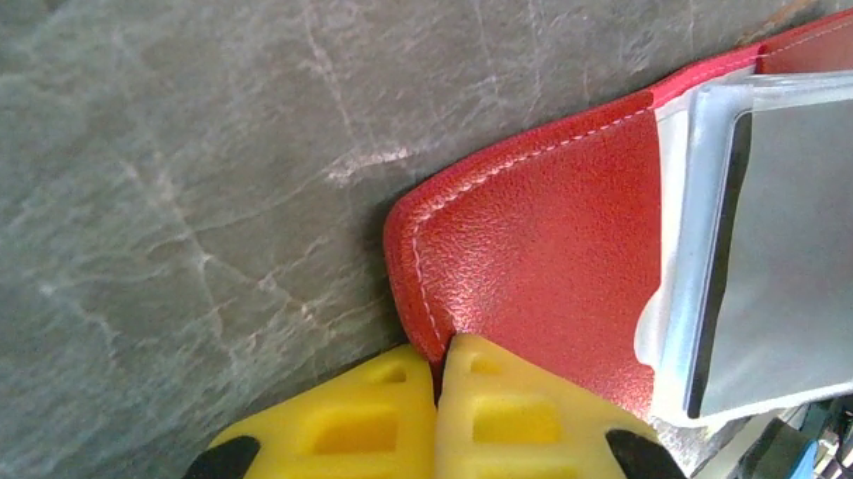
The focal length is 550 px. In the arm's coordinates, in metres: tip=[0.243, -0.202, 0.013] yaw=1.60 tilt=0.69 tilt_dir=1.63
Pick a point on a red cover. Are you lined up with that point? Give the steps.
Red cover: pixel (524, 247)
Going straight down, the gripper lands at: (434, 358)
Error right in the picture ≈ 0.015 m
Error up in the picture ≈ 0.021 m
Picture right, in the arm's axes = (cos(yaw), sin(yaw)) = (cos(1.60), sin(1.60)) = (-0.029, 1.000)
Picture up, in the arm's axes = (-sin(yaw), cos(yaw)) = (-1.000, -0.029)
Move = error right · picture right + error up · picture up = 0.015 · (-0.029, 1.000) + 0.021 · (-1.000, -0.029) = (-0.021, 0.014) m
New position = tip + move = (0.243, -0.202) + (-0.021, 0.014) = (0.222, -0.188) m
Distance to move = √((-0.021)² + 0.014²) = 0.025 m
Lined up (within 0.02 m)? 0.025 ≥ 0.02, so no
